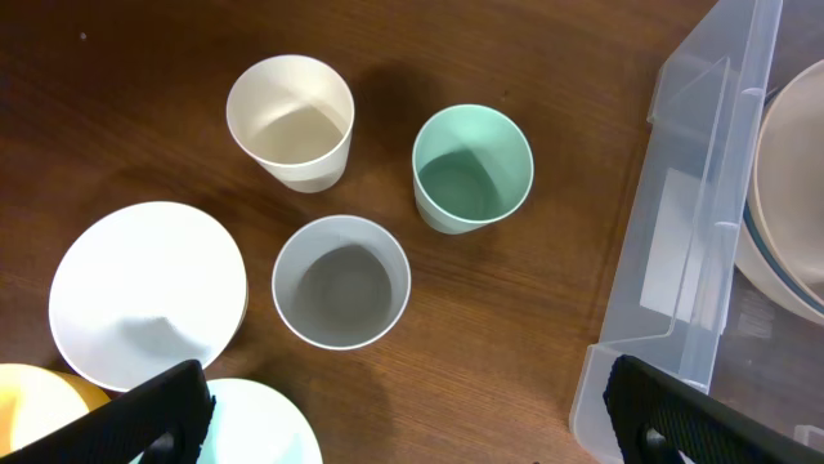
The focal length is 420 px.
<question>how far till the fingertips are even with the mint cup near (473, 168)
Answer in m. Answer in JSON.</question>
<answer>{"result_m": 0.25}</answer>
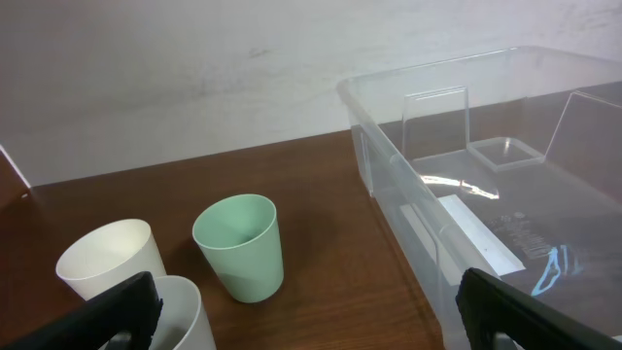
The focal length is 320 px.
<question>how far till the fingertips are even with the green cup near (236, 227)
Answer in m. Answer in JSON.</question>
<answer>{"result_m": 0.20}</answer>
